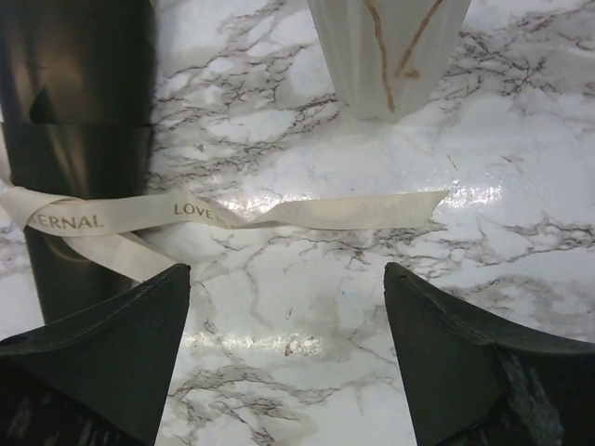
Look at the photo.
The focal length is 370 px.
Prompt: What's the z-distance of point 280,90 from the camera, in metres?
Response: Depth: 0.299 metres.

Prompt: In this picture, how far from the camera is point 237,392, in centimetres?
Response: Estimated at 29.7 centimetres.

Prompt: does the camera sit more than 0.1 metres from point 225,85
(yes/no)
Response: Yes

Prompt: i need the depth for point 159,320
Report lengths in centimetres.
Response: Roughly 11.8 centimetres from the viewpoint.

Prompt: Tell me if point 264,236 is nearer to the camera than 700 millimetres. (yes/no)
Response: Yes

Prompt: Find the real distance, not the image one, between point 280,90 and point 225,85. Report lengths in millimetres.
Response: Best guess: 49 millimetres.

